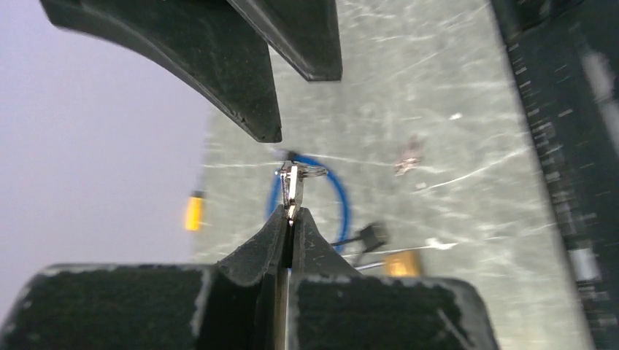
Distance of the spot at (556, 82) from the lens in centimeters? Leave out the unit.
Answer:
36.6
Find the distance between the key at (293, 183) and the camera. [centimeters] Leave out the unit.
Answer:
11.8
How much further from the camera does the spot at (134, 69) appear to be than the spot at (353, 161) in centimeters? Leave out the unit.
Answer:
22.5
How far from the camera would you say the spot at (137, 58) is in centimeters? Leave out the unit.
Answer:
76.7
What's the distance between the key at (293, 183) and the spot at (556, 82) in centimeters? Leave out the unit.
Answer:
40.3
